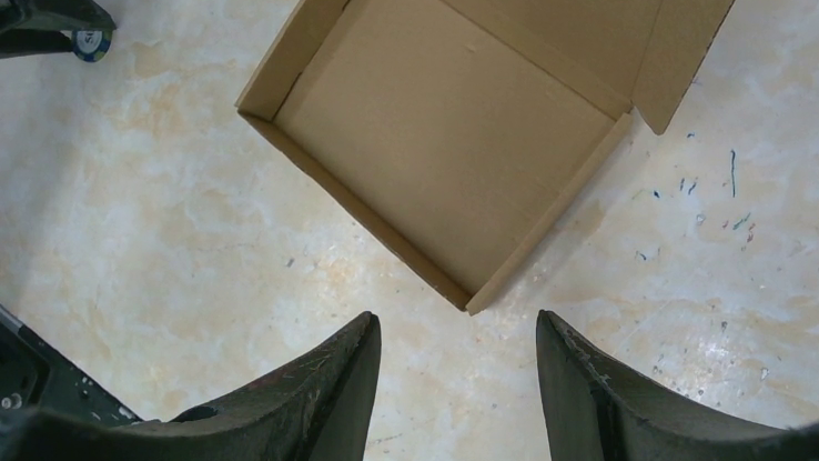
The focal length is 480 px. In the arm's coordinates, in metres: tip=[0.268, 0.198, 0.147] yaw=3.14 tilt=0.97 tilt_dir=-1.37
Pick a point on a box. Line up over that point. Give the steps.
Box: pixel (442, 96)
Spot straight below the gripper: (526, 308)
Error right in the picture ~ -0.049 m
Error up in the picture ~ 0.129 m
Picture right, in the arm's axes = (cos(yaw), sin(yaw)) = (cos(3.14), sin(3.14)) = (-1.000, 0.002)
Picture up, in the arm's axes = (-sin(yaw), cos(yaw)) = (-0.002, -1.000)
Move = error right * picture right + error up * picture up = -0.049 * (-1.000, 0.002) + 0.129 * (-0.002, -1.000) = (0.049, -0.129) m
New position = tip + move = (0.268, 0.198) + (0.049, -0.129) = (0.317, 0.069) m
Distance to move = sqrt(0.049**2 + (-0.129)**2) = 0.138 m
Lined up already (within 0.02 m)? 0.138 >= 0.02, so no
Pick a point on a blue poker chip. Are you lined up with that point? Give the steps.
Blue poker chip: pixel (89, 40)
Spot straight below the gripper: (526, 308)
Error right in the picture ~ -0.342 m
Error up in the picture ~ 0.205 m
Picture right, in the arm's axes = (cos(yaw), sin(yaw)) = (cos(3.14), sin(3.14)) = (-1.000, 0.002)
Picture up, in the arm's axes = (-sin(yaw), cos(yaw)) = (-0.002, -1.000)
Move = error right * picture right + error up * picture up = -0.342 * (-1.000, 0.002) + 0.205 * (-0.002, -1.000) = (0.342, -0.206) m
New position = tip + move = (0.268, 0.198) + (0.342, -0.206) = (0.610, -0.008) m
Distance to move = sqrt(0.342**2 + (-0.206)**2) = 0.399 m
Lined up (within 0.02 m)? 0.399 >= 0.02, so no
